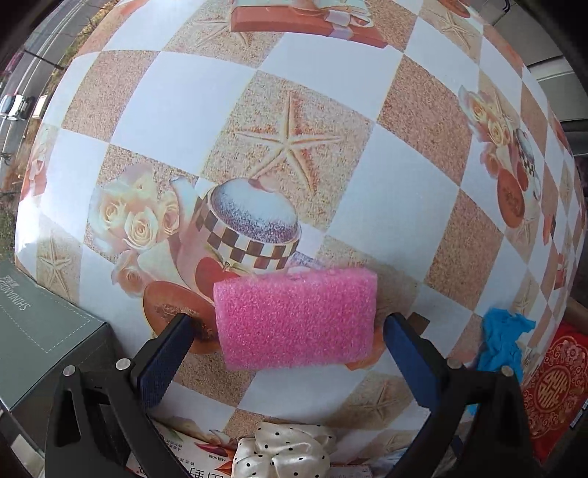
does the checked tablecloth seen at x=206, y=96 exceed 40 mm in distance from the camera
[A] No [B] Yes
B
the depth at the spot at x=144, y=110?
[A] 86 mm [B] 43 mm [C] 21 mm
A
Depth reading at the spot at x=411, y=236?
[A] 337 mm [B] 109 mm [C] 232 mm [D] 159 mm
B
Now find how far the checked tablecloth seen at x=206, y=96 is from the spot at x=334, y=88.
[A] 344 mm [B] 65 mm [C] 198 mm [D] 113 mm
B
